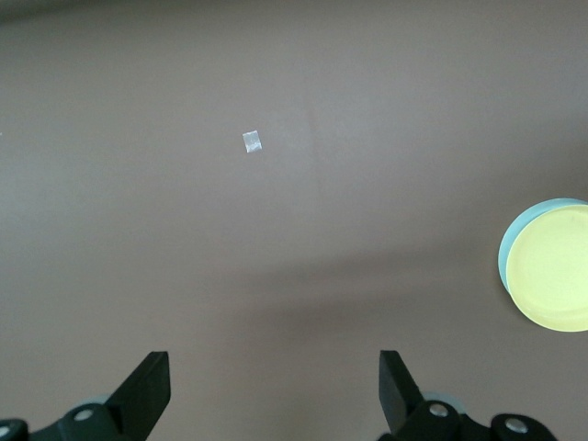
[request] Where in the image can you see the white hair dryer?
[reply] No white hair dryer in view, so I can't say.
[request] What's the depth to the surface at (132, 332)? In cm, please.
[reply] Approximately 59.6cm.
